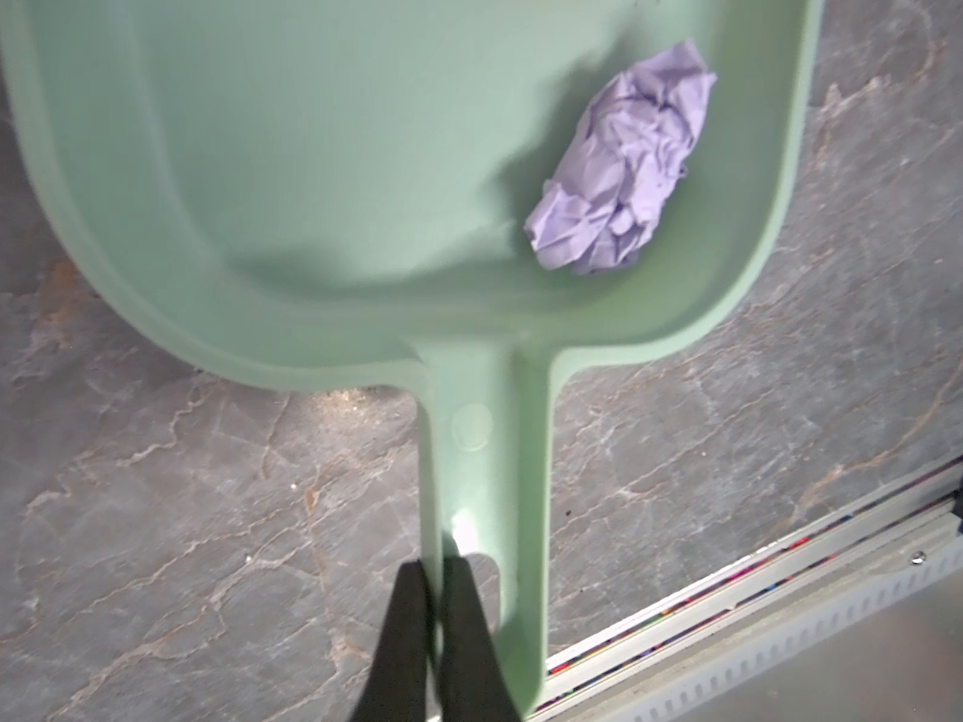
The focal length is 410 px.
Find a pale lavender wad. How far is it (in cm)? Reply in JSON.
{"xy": [595, 216], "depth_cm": 9.6}
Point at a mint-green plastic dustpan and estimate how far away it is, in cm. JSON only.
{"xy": [291, 163], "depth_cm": 9.1}
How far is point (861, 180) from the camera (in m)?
0.132
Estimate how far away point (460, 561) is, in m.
0.090
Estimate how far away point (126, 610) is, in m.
0.144
